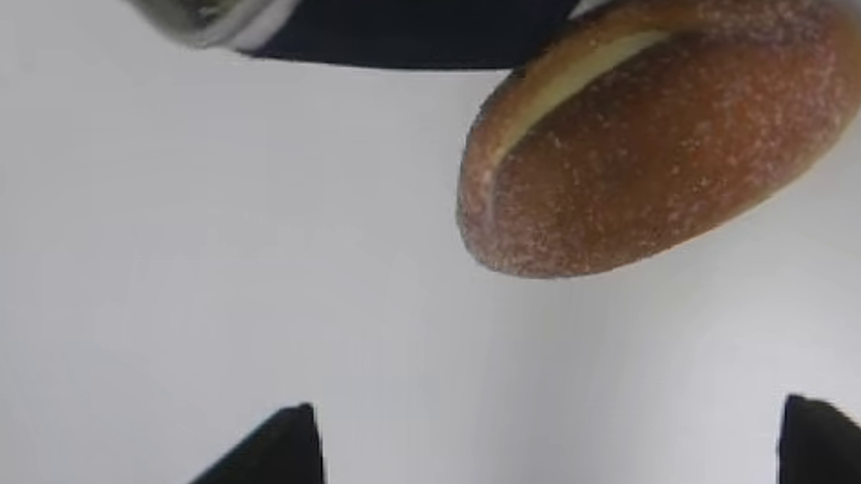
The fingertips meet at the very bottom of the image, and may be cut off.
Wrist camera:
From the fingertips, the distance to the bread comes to 11.0 cm.
